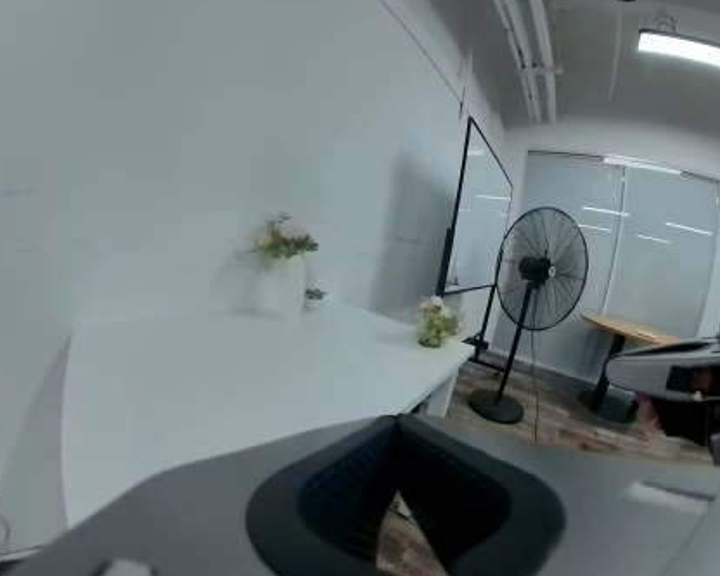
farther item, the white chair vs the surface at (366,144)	not in view
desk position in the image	(232,379)
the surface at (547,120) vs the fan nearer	fan
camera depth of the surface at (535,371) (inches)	93.2
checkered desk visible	no
